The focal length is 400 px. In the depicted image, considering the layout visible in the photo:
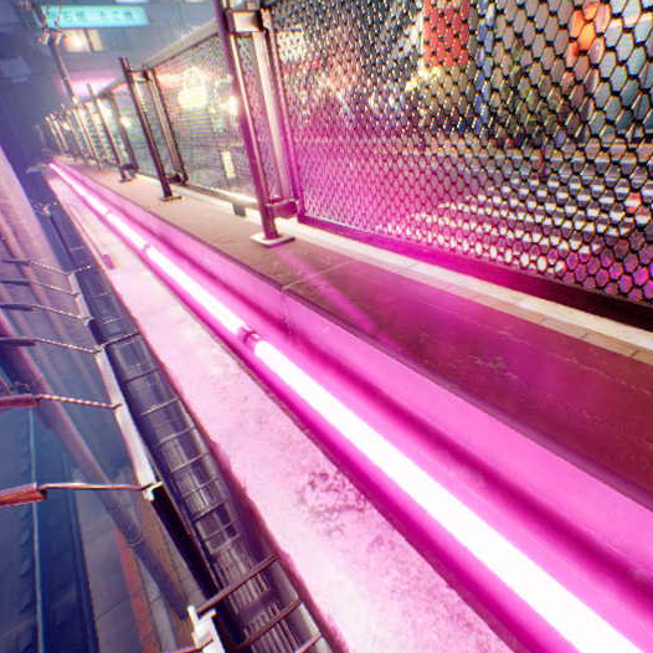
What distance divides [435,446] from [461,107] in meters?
20.4

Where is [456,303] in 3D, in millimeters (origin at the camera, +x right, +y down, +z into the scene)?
(530, -91, 1586)

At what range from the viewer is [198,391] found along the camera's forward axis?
2.65m

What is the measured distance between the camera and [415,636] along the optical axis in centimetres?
127

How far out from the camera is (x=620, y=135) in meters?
1.02

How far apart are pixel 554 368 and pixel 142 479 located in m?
2.82

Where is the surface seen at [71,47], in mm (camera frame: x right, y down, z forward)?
(-19651, -21551, 32444)

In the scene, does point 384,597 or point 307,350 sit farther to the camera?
point 307,350

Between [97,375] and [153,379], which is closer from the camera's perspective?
[97,375]

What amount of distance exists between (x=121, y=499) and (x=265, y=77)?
233 inches

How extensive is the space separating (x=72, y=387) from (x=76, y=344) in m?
1.19

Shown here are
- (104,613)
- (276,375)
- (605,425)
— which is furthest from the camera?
(104,613)

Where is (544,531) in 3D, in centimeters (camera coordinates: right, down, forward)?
(60, 57, 105)

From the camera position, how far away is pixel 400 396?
4.64 ft

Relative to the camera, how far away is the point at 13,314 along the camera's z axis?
27.2 feet

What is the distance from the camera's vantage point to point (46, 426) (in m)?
5.14

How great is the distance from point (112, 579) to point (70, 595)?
2.16 m

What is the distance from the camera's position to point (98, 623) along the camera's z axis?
24.8 feet

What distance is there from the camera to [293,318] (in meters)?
1.98

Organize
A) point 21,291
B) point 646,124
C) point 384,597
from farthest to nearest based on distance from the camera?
1. point 646,124
2. point 21,291
3. point 384,597

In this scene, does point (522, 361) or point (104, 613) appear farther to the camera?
point (104, 613)

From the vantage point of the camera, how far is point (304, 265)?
221 centimetres

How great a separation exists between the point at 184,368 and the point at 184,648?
64.9 inches
